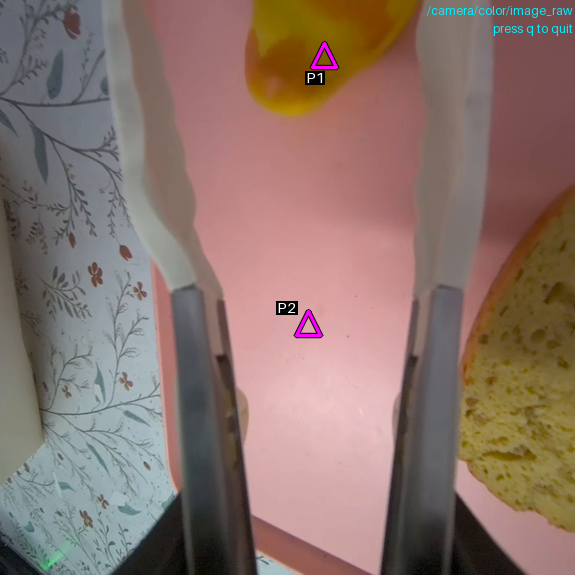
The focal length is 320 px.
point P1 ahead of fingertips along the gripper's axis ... 6.7 cm.
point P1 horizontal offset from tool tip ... Right 0.4 cm.
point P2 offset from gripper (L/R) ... Left 0.3 cm.
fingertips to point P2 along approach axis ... 7.9 cm.
